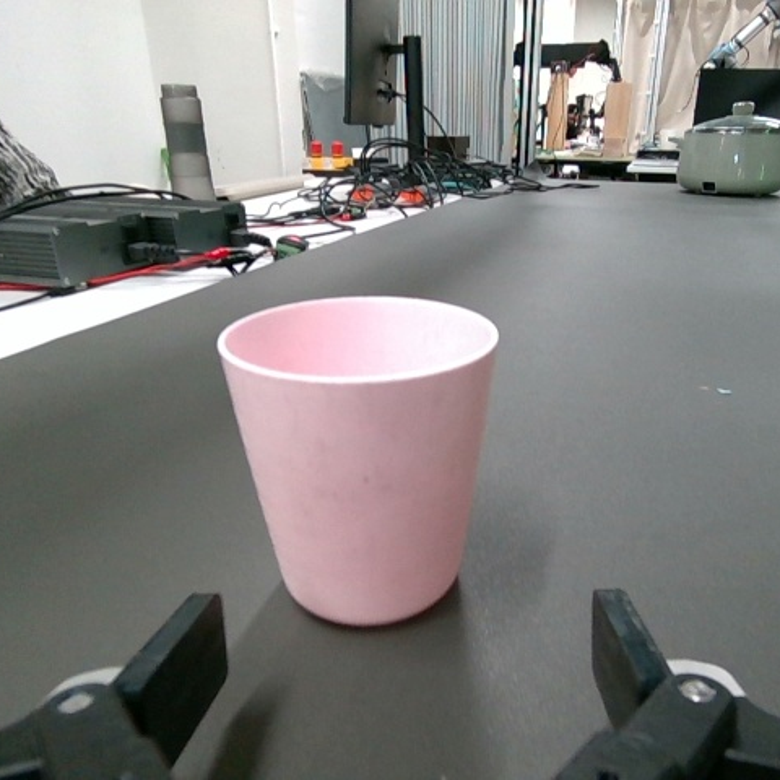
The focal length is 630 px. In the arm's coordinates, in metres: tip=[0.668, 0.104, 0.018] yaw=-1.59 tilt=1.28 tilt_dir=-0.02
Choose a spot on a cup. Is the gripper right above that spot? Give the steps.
Cup: at (361, 394)
Going straight down, the gripper lands at: (412, 635)
Error right in the picture ≈ -0.009 m
Error up in the picture ≈ 0.003 m
Picture right, in the arm's axes = (cos(yaw), sin(yaw)) = (cos(-1.59), sin(-1.59)) = (-0.019, -1.000)
Picture up, in the arm's axes = (-sin(yaw), cos(yaw)) = (1.000, -0.019)
Move = error right × picture right + error up × picture up = -0.009 × (-0.019, -1.000) + 0.003 × (1.000, -0.019) = (0.003, 0.009) m
Goal = tip + move = (0.668, 0.104) + (0.003, 0.009) = (0.671, 0.113) m
Length of the move = √(0.003² + 0.009²) = 0.009 m
Lined up (within 0.02 m)? 0.009 < 0.02, so yes
